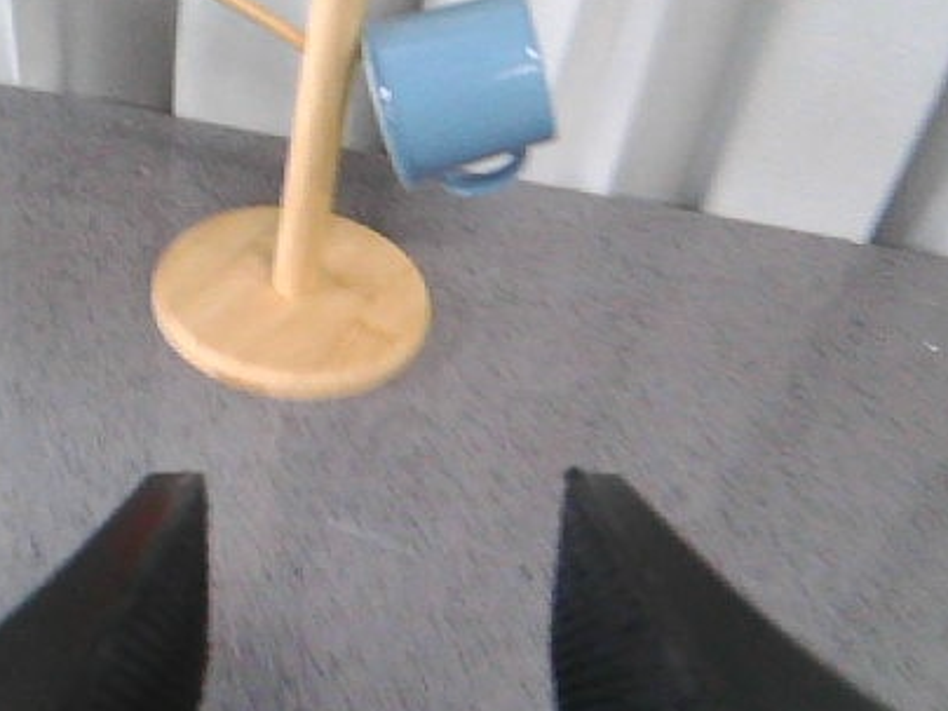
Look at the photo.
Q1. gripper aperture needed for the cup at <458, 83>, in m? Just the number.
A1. 0.070

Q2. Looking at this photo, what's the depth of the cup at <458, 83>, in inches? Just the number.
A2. 18.2

